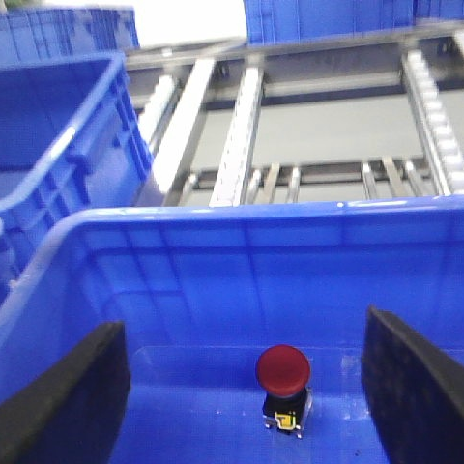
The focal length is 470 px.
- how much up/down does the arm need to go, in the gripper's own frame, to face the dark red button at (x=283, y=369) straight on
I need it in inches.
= 5.8 down
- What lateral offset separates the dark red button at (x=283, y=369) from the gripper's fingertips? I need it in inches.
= 1.2 right
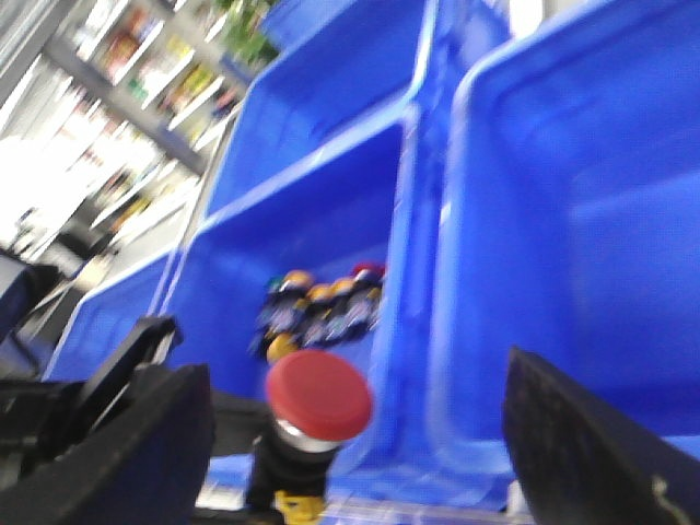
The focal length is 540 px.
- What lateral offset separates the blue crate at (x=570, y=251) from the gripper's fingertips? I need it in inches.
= 7.6 right
